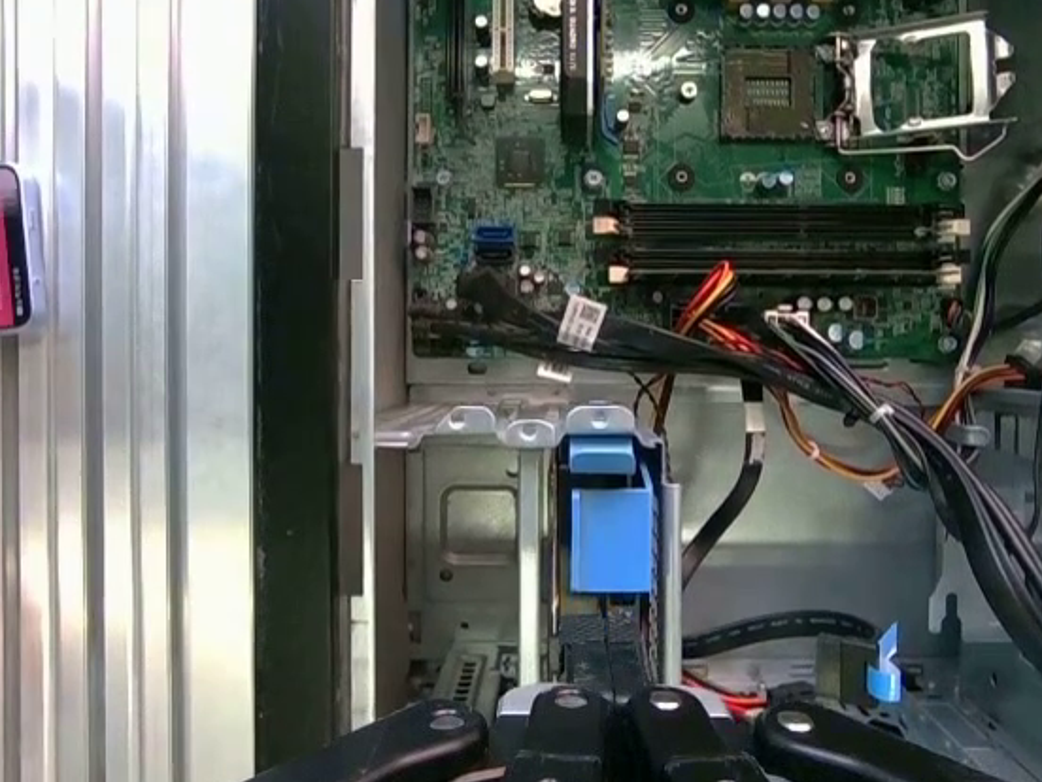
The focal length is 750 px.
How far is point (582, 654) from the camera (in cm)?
17.9
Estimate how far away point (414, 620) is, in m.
0.342
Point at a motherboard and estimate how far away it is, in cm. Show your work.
Pixel: (674, 80)
Opposite edges: (415, 117), (957, 124)
Size in pixels = √((957 - 415)² + (124 - 117)²) = 542 px
Real size ≈ 23.0 cm
Distance = focal length × real size / size in pixels = 750 × 23.0 / 542 = 31.8 cm
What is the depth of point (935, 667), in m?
0.345
